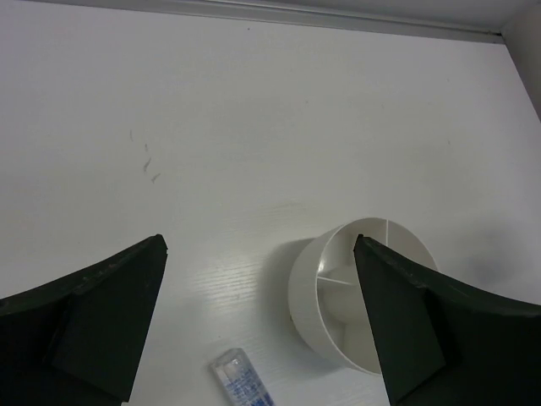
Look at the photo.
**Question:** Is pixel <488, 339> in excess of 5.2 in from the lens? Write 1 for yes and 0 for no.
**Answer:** 0

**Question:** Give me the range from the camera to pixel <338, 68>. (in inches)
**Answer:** Approx. 20.0 in.

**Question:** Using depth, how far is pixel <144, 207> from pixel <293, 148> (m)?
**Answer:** Approx. 0.201 m.

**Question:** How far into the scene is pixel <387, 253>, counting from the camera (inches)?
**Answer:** Approx. 4.6 in.

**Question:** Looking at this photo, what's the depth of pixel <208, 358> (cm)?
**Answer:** Approx. 33.2 cm.

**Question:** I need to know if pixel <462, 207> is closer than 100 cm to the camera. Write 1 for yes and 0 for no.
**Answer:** 1

